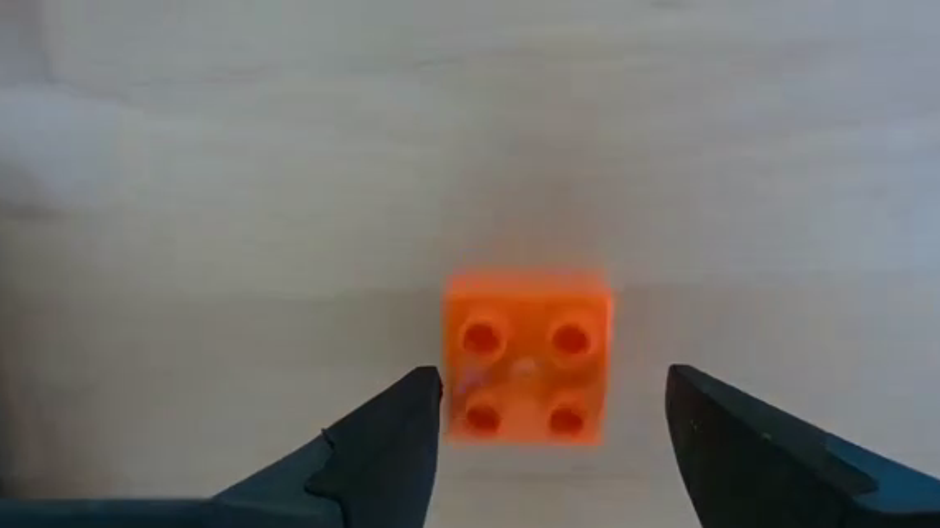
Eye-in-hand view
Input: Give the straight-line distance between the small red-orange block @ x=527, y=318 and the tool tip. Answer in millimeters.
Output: 17 mm.
